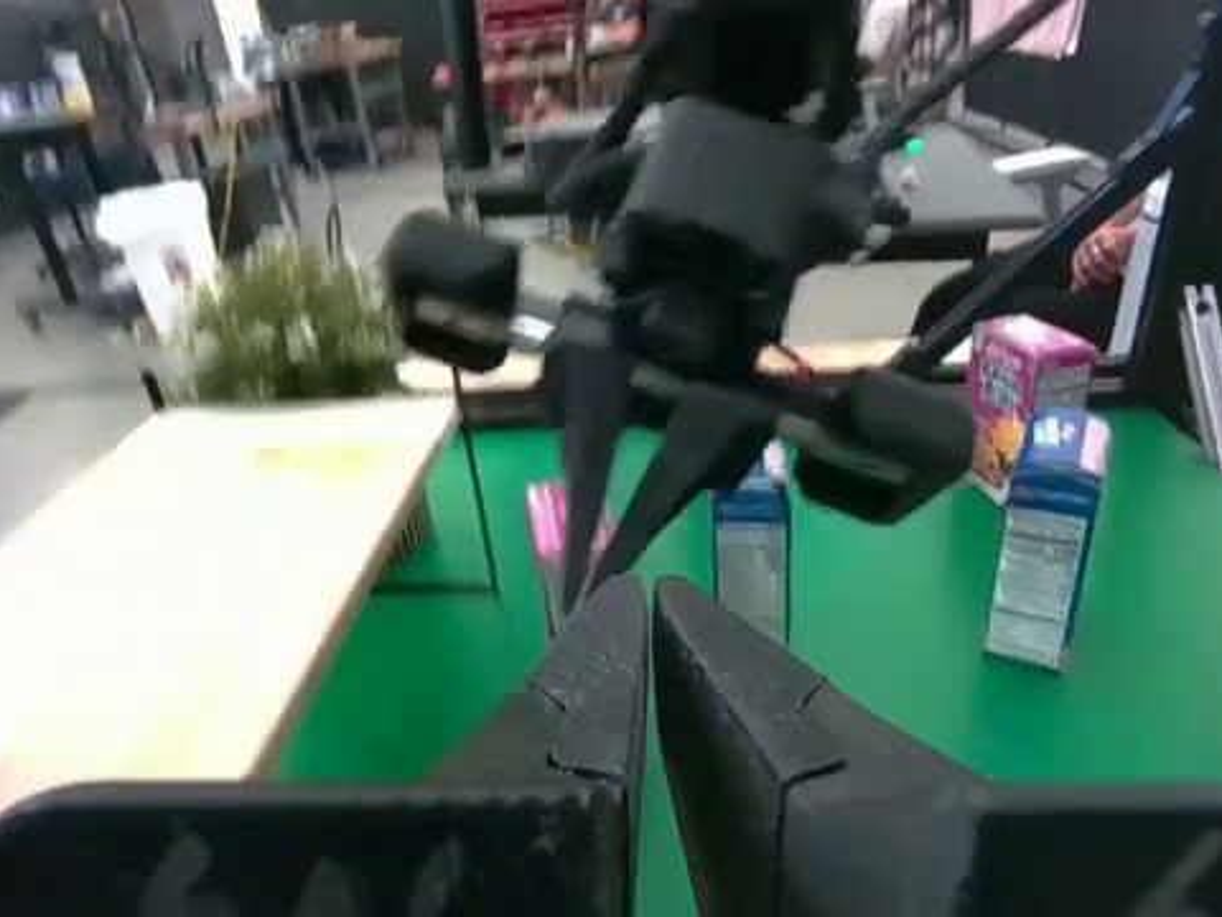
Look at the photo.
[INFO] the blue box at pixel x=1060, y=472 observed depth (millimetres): 402
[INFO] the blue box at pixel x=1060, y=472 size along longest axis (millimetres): 138
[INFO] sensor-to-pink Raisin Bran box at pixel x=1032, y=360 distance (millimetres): 526
